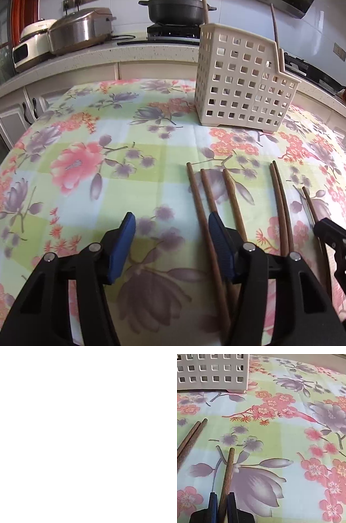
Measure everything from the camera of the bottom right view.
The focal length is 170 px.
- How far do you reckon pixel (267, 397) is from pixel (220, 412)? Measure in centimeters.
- 7.7 cm
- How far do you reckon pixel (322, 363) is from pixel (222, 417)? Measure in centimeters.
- 33.7 cm
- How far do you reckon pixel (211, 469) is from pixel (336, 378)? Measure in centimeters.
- 36.0 cm
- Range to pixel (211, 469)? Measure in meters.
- 0.145 m
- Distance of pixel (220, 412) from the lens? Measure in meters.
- 0.207 m
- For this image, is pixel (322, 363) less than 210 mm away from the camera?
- Nope
